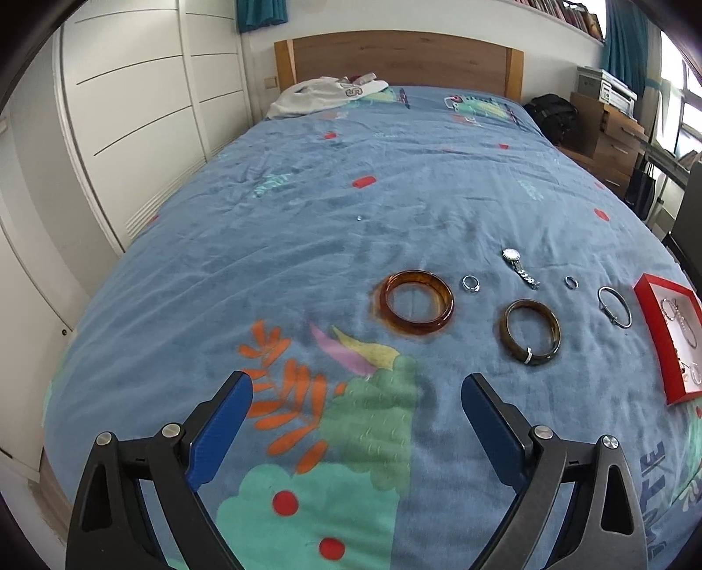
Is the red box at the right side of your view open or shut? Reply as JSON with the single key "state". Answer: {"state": "open"}
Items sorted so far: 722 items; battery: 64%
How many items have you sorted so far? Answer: 722 items
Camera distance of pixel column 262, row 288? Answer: 294 millimeters
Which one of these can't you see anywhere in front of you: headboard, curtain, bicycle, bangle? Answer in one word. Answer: Bicycle
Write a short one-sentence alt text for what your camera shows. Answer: A gripper faces a bed with a blue patterned cover, with bangles, rings and a watch laid out on it.
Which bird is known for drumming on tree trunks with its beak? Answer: The woodpecker
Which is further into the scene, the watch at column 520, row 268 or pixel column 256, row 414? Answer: the watch at column 520, row 268
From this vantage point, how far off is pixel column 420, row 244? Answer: 326 millimeters
